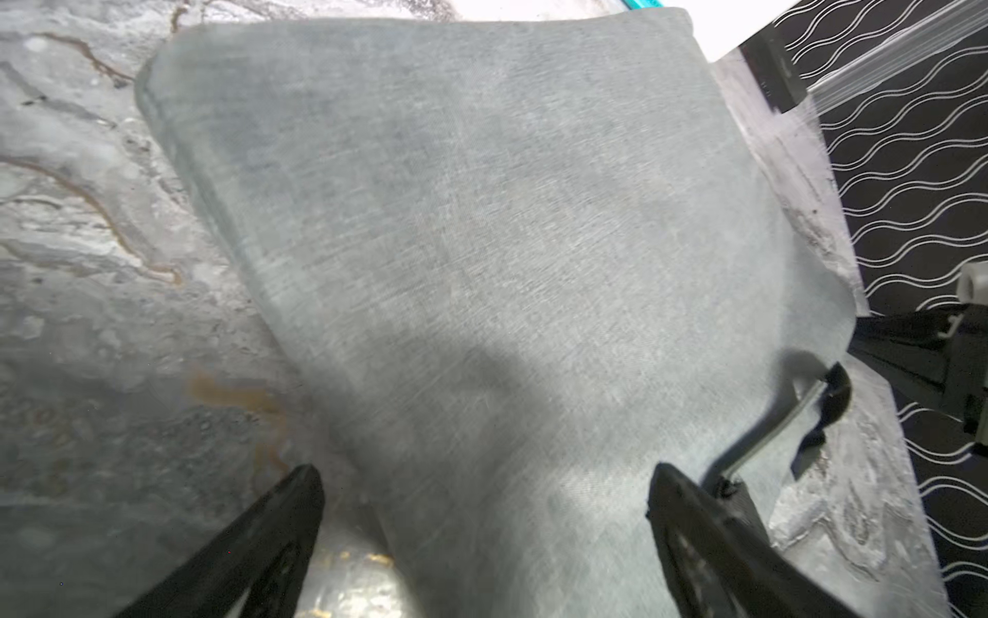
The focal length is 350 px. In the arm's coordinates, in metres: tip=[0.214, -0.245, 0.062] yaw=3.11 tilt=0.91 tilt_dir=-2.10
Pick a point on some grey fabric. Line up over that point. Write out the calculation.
Grey fabric: pixel (547, 297)
Spot straight below the gripper: (419, 469)
Offset right in the picture ≈ 0.035 m
Offset up in the picture ≈ 0.062 m
Picture right, in the arm's axes = (cos(yaw), sin(yaw)) = (cos(3.11), sin(3.11)) = (-1.000, 0.032)
Picture up, in the arm's axes = (-sin(yaw), cos(yaw)) = (-0.032, -1.000)
Move = offset right × picture right + offset up × picture up = 0.035 × (-1.000, 0.032) + 0.062 × (-0.032, -1.000) = (-0.037, -0.061) m
New position = tip + move = (0.214, -0.245) + (-0.037, -0.061) = (0.177, -0.306) m
Length of the move = √((-0.037)² + (-0.061)²) = 0.071 m
Lined up to begin with (within 0.02 m)? 0.071 ≥ 0.02, so no
